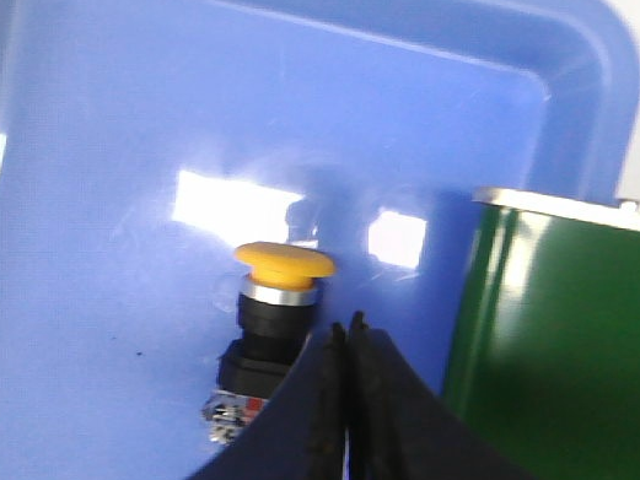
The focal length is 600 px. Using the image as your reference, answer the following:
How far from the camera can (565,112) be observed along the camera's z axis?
222 millimetres

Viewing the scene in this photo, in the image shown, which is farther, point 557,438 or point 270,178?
point 270,178

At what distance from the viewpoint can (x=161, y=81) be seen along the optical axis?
0.786 feet

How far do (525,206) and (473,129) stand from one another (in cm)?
6.9

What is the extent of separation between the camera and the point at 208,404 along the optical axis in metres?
0.229

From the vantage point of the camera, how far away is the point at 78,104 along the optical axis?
24.2cm

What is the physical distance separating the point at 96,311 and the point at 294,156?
101mm

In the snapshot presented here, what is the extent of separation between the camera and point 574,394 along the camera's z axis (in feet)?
0.584

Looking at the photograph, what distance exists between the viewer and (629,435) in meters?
0.179

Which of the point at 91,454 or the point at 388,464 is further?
the point at 91,454

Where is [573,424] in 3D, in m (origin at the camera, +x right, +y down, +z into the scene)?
(0.076, 0.055, 0.179)

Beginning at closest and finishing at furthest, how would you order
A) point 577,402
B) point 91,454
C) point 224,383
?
point 577,402 → point 224,383 → point 91,454

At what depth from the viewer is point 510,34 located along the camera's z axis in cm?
21.7

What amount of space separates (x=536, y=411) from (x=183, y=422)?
141mm

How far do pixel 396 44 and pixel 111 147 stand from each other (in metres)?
0.119

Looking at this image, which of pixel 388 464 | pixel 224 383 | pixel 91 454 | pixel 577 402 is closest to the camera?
pixel 388 464

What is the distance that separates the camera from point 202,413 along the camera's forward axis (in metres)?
0.249

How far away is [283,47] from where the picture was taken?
0.774 feet

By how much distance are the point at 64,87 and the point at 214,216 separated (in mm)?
77

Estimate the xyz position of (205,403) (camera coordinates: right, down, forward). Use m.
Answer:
(-0.046, 0.067, 0.250)

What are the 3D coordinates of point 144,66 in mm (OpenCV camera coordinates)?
(-69, -68, 239)

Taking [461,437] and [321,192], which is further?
[321,192]

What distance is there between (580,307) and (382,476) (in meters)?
0.121
